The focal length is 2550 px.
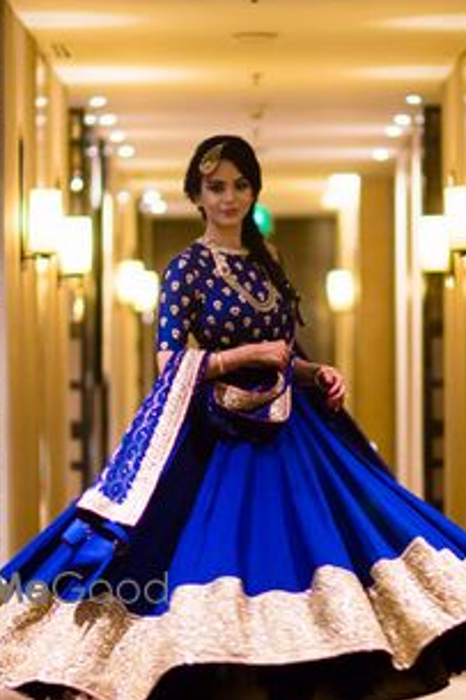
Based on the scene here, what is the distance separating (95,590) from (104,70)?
19.1 ft

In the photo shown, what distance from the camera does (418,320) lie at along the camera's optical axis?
15510mm

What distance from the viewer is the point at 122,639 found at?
704 cm

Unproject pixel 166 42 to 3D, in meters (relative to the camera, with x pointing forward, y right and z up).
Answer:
(11.65, -0.30, 1.41)

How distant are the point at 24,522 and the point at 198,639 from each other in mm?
4010

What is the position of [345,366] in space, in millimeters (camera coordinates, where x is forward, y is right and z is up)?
(22959, 1014, -145)

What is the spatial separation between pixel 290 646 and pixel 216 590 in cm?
27

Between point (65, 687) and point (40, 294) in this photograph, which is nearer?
point (65, 687)

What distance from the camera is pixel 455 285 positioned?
12.3m

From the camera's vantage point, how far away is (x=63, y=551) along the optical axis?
7.35 meters

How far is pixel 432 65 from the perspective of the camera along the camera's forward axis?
40.8 ft

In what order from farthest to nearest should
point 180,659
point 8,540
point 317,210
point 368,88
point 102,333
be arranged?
point 317,210
point 102,333
point 368,88
point 8,540
point 180,659

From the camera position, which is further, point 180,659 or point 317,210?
point 317,210

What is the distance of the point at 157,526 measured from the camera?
23.8ft

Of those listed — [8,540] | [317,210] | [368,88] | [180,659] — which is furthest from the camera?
[317,210]

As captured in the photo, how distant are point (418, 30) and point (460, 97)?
89cm

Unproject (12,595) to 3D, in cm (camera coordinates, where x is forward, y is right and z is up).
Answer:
(732, -63, -71)

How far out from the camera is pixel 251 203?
768cm

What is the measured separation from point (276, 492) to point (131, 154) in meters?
10.6

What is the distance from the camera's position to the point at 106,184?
1758 cm

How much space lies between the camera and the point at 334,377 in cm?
761

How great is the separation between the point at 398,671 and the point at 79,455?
25.5ft

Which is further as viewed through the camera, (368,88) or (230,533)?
(368,88)
